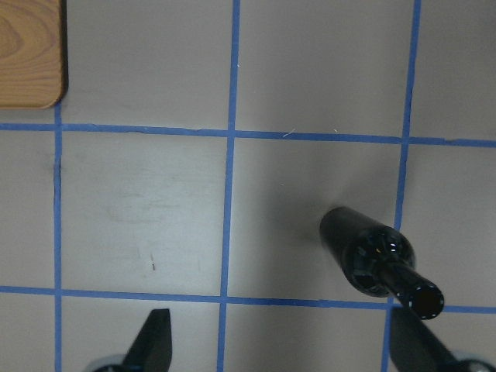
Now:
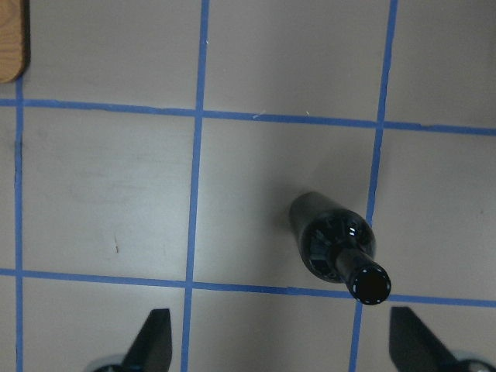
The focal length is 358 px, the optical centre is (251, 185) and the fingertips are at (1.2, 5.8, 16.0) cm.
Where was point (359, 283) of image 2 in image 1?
[414, 299]
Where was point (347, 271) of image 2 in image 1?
[399, 288]
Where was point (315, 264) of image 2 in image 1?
[357, 279]
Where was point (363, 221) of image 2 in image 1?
[401, 235]
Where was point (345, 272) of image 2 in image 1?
[395, 288]
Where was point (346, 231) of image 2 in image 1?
[387, 247]
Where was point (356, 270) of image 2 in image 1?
[410, 287]
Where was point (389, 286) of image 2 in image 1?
[442, 301]
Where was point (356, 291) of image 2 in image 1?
[412, 306]
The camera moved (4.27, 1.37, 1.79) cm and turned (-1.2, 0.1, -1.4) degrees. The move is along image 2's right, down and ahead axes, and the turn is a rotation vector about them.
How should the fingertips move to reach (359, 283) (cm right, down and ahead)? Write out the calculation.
Same point in image 1: (414, 299)
Lens distortion: small
Corrected for the turn = (414, 299) rotated by (1.2, -0.1, 1.4) degrees = (409, 295)
Disparity in x = 409 − 359 = 50 px
Pixels from centre = 409 − 251 = 158 px
Depth = (focal length × move right − pixels from centre × move ahead) ÷ disparity = (358 × 4.27 − 158 × 1.79) ÷ 50 = (1528.66 − 282.82) ÷ 50 = 1245.84 ÷ 50 = 24.9 cm
Right of the camera = (x − centre x) × depth ÷ focal length = (359 − 251) × 24.9 ÷ 358 = 7.5 cm
Down from the camera = (y − centre y) × depth ÷ focal length = (283 − 185) × 24.9 ÷ 358 = 6.8 cm
Offset = (right, down, depth) − fingertips = (7.5, 6.8, 24.9) − (1.2, 5.8, 16.0) = (6.3, 1.0, 8.9) cm
Between the fingers? no
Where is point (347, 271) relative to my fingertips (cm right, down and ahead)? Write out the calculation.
Same point in image 1: (399, 288)
Lens distortion: small
Corrected for the turn = (399, 288) rotated by (1.2, -0.1, 1.4) degrees = (395, 283)
Disparity in x = 395 − 347 = 48 px
Pixels from centre = 395 − 251 = 144 px
Depth = (focal length × move right − pixels from centre × move ahead) ÷ disparity = (358 × 4.27 − 144 × 1.79) ÷ 48 = (1528.66 − 257.76) ÷ 48 = 1270.9 ÷ 48 = 26.5 cm
Right of the camera = (x − centre x) × depth ÷ focal length = (347 − 251) × 26.5 ÷ 358 = 7.1 cm
Down from the camera = (y − centre y) × depth ÷ focal length = (271 − 185) × 26.5 ÷ 358 = 6.4 cm
Offset = (right, down, depth) − fingertips = (7.1, 6.4, 26.5) − (1.2, 5.8, 16.0) = (5.9, 0.6, 10.5) cm
Between the fingers? no
